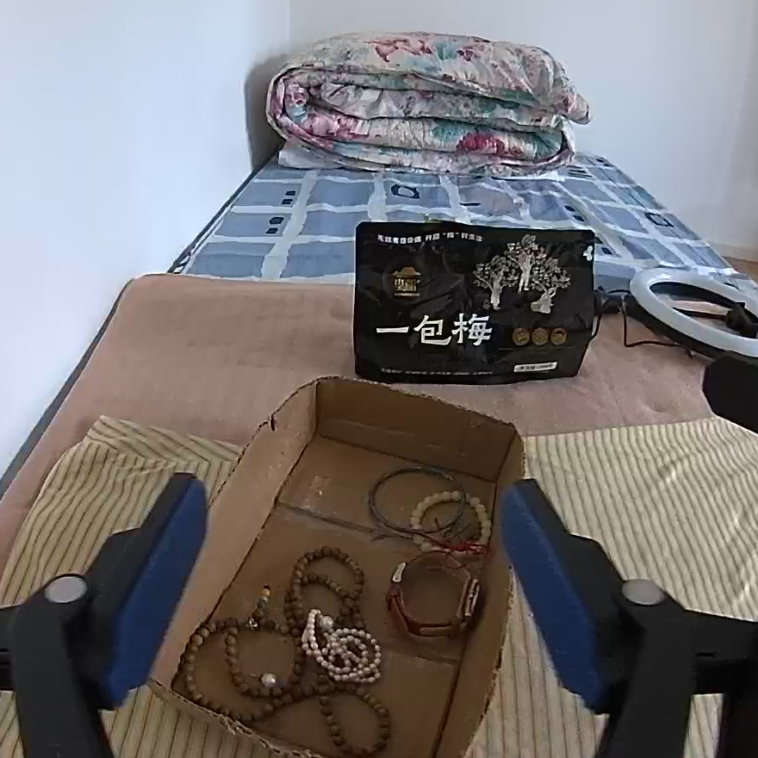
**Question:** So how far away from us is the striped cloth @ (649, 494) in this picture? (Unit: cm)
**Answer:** 38.3

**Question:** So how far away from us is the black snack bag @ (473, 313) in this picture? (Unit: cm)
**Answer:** 49.4

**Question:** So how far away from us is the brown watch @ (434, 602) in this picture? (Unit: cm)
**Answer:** 30.8

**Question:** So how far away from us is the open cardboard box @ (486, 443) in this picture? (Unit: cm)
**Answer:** 38.4

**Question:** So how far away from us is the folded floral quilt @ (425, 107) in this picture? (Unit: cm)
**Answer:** 110.6

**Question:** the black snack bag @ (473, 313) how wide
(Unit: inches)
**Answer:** 6.0

